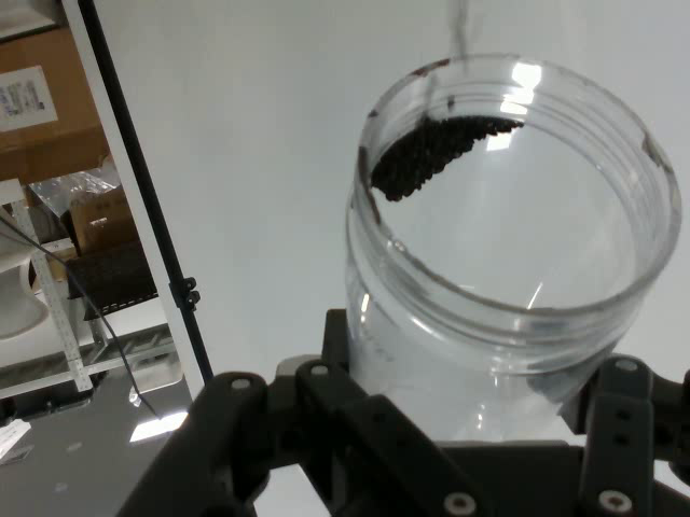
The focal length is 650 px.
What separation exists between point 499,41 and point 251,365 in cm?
59.7

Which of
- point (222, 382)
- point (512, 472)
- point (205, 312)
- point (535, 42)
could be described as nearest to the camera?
point (512, 472)

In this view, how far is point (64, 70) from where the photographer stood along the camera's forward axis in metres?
1.103

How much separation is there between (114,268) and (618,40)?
1.152m

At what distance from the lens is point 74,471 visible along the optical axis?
7.363 feet

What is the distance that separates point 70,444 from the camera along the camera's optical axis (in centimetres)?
225.0

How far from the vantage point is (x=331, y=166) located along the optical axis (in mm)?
941

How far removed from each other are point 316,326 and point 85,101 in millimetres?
553

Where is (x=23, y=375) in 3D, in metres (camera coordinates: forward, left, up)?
(2.315, 1.133, -0.416)

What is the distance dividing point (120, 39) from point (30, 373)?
1777mm

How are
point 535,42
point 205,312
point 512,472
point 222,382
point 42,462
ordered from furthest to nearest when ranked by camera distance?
point 42,462 > point 205,312 > point 535,42 > point 222,382 > point 512,472

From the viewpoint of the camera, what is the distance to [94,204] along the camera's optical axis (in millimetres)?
1508

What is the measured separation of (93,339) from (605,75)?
190.1cm

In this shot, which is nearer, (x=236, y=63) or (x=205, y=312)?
(x=236, y=63)

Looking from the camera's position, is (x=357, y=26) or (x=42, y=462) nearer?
(x=357, y=26)

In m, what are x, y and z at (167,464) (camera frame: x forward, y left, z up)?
(0.109, 0.030, -0.035)

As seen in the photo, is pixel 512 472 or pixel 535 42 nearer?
pixel 512 472

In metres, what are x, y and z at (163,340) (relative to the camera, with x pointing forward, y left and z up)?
(1.933, 0.538, -0.247)

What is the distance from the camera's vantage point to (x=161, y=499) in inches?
3.97

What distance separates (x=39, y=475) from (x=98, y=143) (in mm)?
1603

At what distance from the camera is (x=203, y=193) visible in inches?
37.28

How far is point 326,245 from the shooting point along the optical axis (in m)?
0.968

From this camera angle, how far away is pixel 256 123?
0.922 meters
